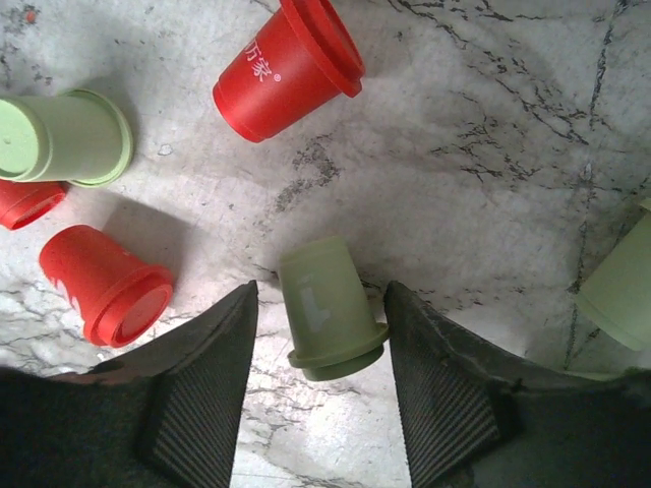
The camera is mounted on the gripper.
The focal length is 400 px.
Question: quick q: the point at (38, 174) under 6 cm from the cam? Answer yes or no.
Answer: no

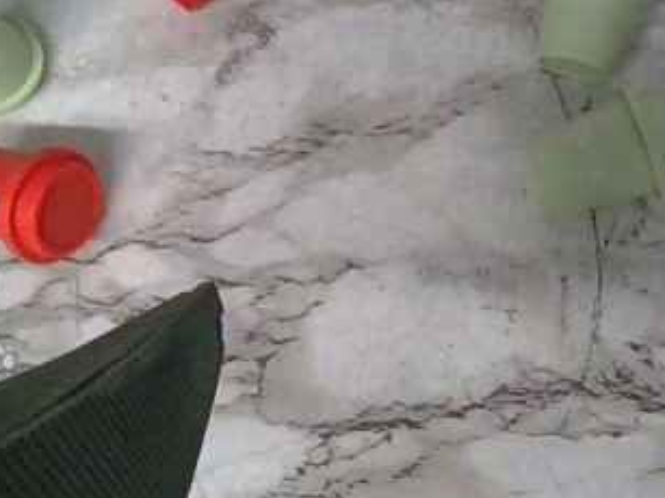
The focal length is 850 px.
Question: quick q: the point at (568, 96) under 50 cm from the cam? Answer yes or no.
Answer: yes

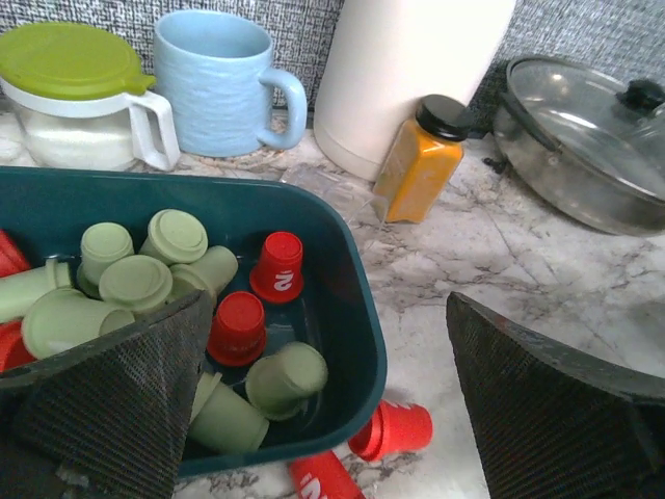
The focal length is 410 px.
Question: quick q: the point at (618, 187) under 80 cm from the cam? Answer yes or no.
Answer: yes

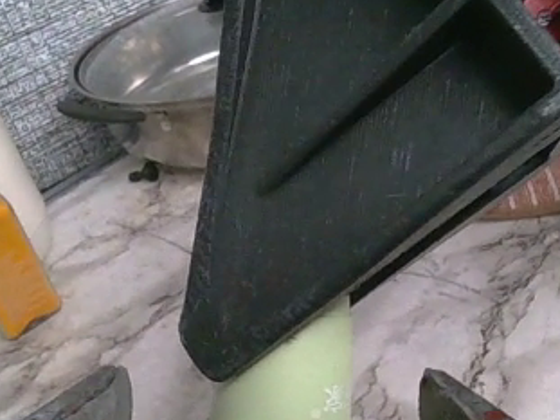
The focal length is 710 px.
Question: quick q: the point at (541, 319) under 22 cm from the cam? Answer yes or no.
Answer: no

